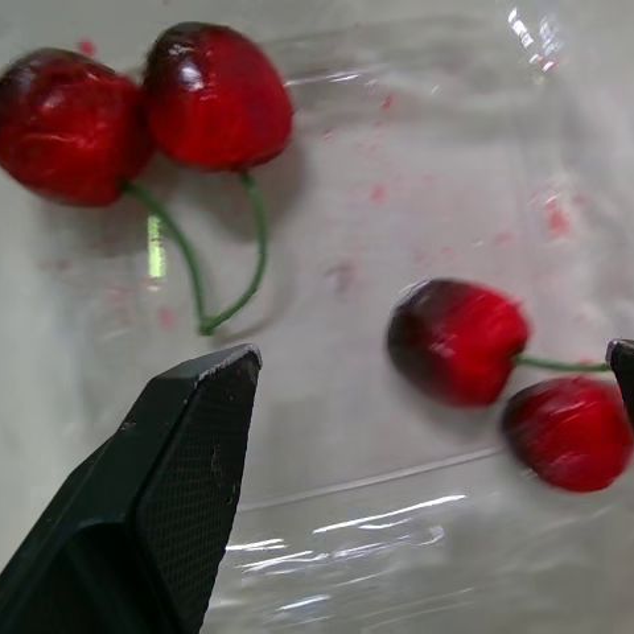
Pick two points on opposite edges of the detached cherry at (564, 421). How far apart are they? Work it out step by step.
Actual size ≈ 2.7 cm
Edges: (551, 380), (588, 492)
Apparent size = √((588 - 551)² + (492 - 380)²) = 118 px
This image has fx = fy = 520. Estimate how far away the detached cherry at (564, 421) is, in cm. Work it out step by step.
Distance = focal length × actual size / apparent size = 520 × 2.7 / 118 = 11.9 cm
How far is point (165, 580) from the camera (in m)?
0.061
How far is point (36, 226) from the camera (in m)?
0.124
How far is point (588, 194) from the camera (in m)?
0.133
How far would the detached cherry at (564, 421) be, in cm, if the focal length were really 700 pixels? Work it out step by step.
Distance = focal length × actual size / apparent size = 700 × 2.7 / 118 = 16.0 cm
